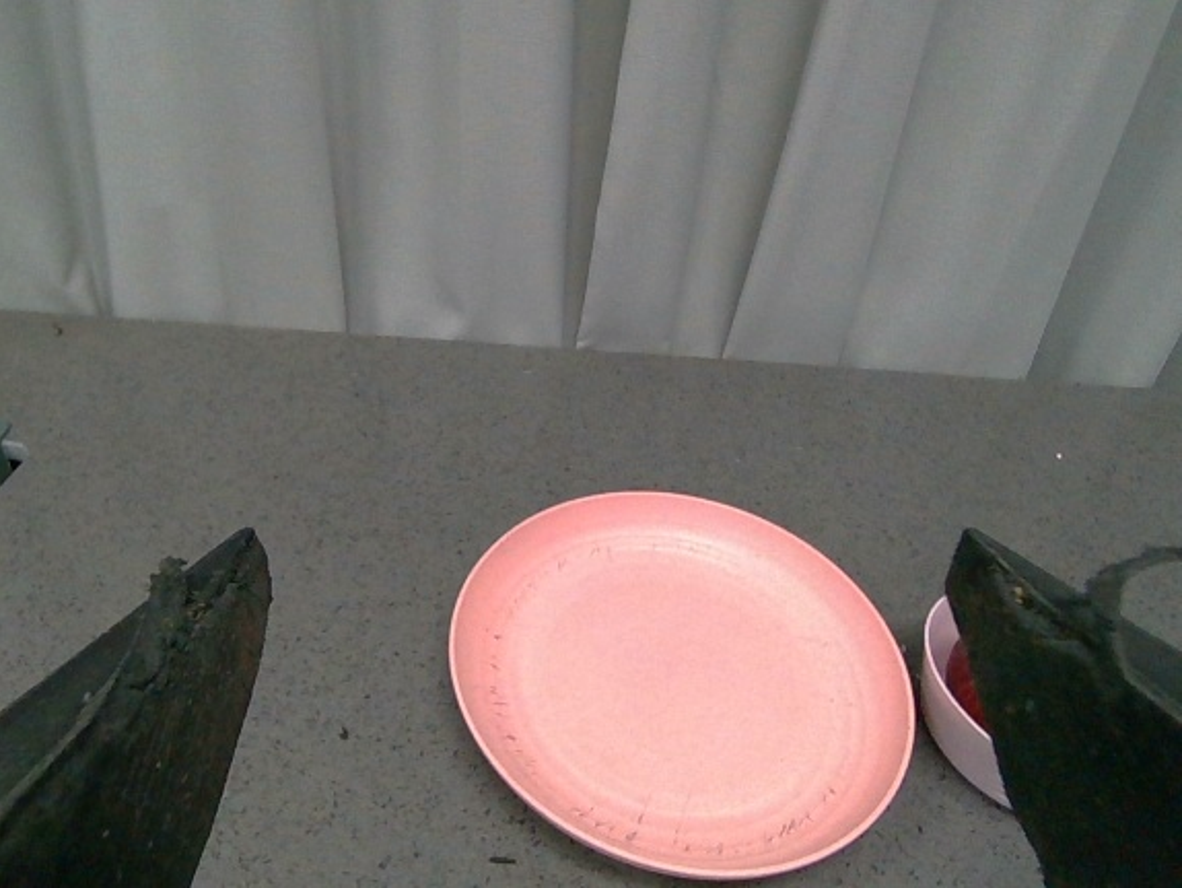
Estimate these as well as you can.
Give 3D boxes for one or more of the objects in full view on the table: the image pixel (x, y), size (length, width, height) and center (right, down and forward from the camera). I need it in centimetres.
- pink plate: [674, 682]; [22.0, 20.9, 2.8]; [4.0, 11.0, 43.2] cm

